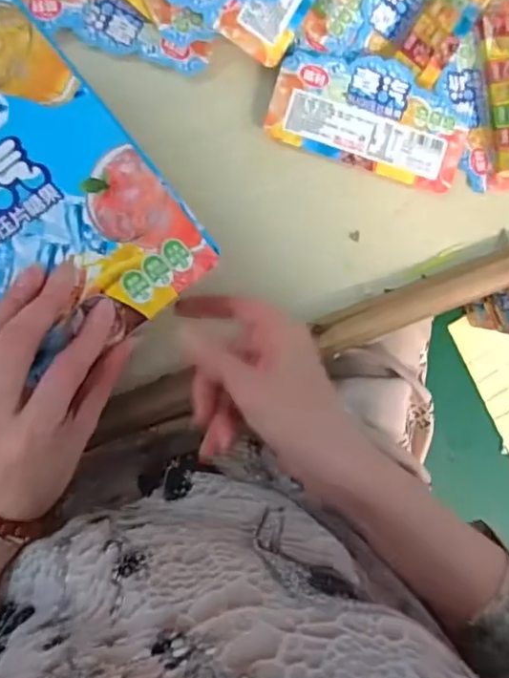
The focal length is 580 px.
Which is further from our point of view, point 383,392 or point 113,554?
point 383,392

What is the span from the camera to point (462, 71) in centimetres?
41.4

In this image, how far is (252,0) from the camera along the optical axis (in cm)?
36.3

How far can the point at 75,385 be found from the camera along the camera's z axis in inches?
11.90

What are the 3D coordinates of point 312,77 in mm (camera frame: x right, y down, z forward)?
(42, -189, 392)

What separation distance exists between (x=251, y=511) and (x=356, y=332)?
153 mm

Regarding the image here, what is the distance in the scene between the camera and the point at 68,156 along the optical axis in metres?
0.30

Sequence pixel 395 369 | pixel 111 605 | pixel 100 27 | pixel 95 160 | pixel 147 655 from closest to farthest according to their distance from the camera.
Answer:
pixel 147 655
pixel 111 605
pixel 95 160
pixel 100 27
pixel 395 369

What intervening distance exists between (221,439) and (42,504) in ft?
0.33

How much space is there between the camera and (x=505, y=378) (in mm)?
1104

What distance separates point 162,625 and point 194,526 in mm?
70

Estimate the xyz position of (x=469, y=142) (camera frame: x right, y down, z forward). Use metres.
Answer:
(0.166, -0.152, 0.421)

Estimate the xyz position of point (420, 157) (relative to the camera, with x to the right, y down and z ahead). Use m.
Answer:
(0.124, -0.136, 0.409)

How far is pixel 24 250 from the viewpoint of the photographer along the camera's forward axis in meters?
0.31

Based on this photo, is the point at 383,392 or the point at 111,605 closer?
the point at 111,605

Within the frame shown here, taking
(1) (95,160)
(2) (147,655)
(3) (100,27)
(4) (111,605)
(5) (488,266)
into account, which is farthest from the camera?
(5) (488,266)

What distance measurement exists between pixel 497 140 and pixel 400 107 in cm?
8.3

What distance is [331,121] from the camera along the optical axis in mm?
401

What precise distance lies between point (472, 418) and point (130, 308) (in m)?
0.92

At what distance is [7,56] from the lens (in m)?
0.30

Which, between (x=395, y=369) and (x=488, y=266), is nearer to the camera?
(x=488, y=266)

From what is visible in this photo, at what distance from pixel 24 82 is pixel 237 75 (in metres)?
0.16

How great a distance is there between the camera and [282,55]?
1.242ft
